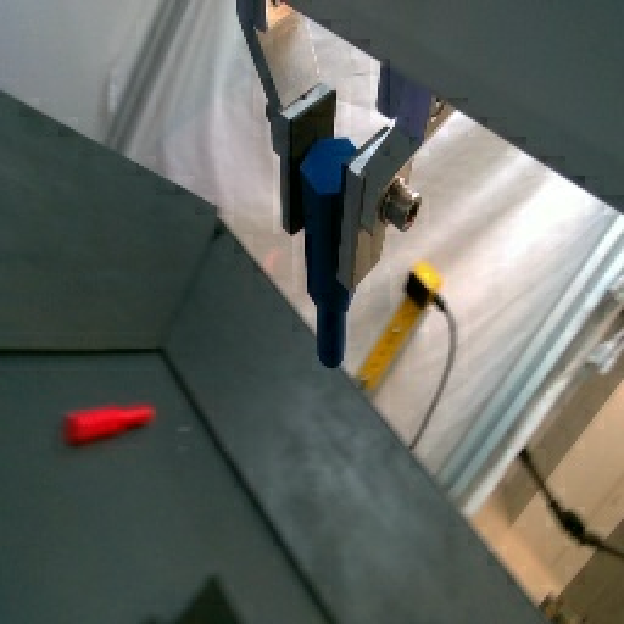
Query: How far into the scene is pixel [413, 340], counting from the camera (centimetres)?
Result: 63.2 centimeters
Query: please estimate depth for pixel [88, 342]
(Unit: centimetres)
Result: 48.1 centimeters
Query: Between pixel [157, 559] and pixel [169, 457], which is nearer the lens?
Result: Pixel [157, 559]
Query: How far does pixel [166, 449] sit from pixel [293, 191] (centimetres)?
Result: 40.7 centimeters
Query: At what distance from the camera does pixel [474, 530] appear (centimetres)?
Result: 51.8 centimeters
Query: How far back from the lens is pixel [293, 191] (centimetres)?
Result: 13.1 centimeters
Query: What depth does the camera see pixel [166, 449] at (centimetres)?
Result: 46.8 centimeters
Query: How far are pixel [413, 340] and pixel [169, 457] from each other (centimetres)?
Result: 39.6 centimeters
